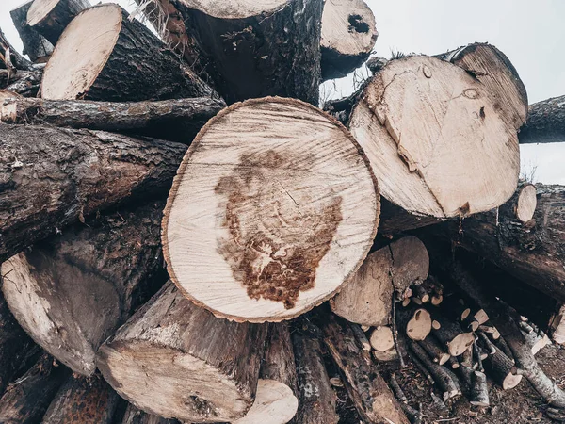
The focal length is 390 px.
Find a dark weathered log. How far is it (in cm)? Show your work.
Pixel: (116, 62)
Endpoints: (54, 51), (212, 90)
Span in the image = sqrt((212 - 54)**2 + (90 - 51)**2) = 163 px
True span ~ 47.5 cm
Distance = focal length * true span / span in the image = 390 * 47.5 / 163 = 113.7 cm
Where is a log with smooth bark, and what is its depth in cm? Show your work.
Pixel: (269, 212)
Endpoints: (211, 310), (326, 116)
Span in the image = sqrt((326 - 211)**2 + (310 - 116)**2) = 226 px
True span ~ 45.5 cm
Distance = focal length * true span / span in the image = 390 * 45.5 / 226 = 78.5 cm
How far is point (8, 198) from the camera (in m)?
0.70
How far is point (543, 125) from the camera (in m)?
1.31
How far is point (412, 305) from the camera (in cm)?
149.6
